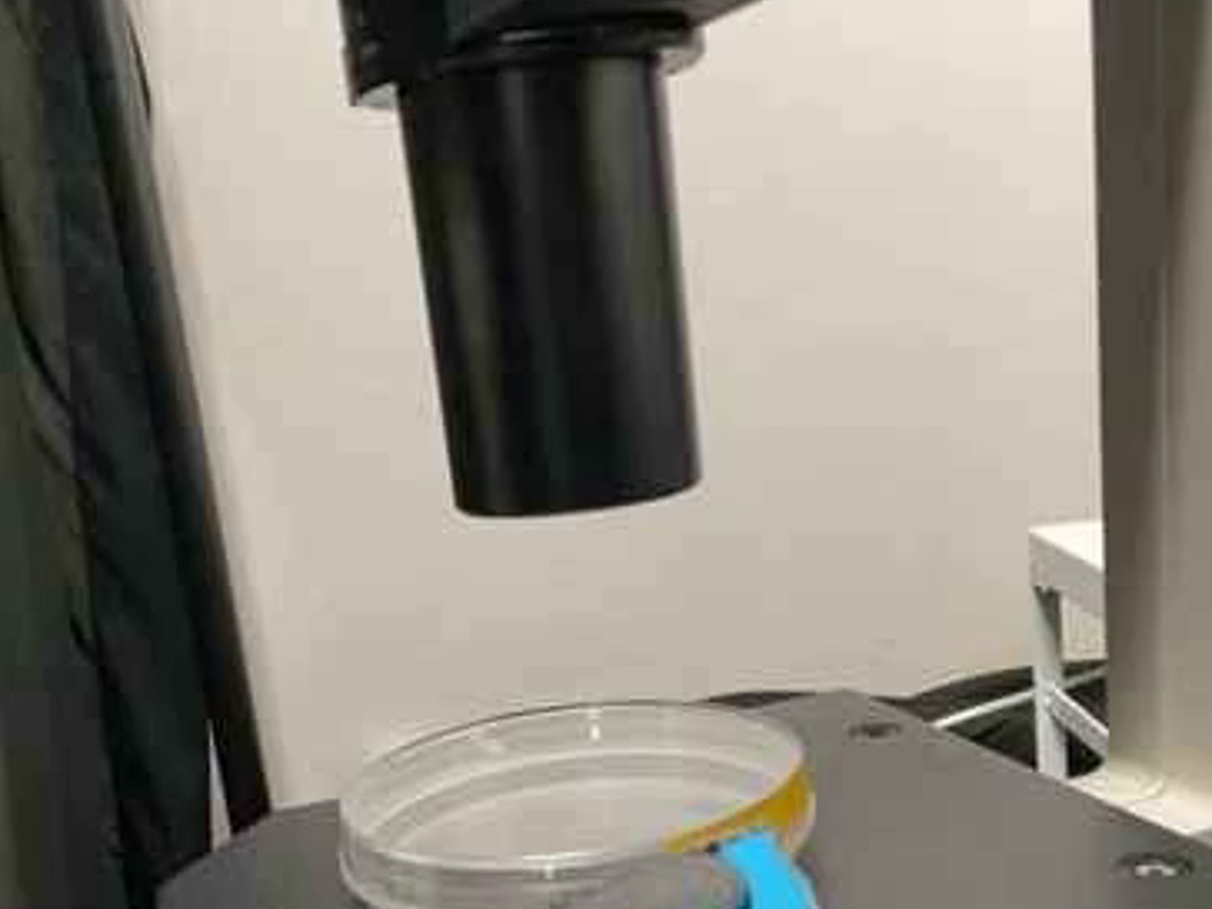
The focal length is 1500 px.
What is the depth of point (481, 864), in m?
0.23
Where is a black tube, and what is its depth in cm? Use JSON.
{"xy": [534, 151], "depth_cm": 21.8}
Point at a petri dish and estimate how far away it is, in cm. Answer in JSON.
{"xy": [497, 817], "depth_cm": 25.1}
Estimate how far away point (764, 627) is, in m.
0.83
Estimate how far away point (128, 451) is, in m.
0.82
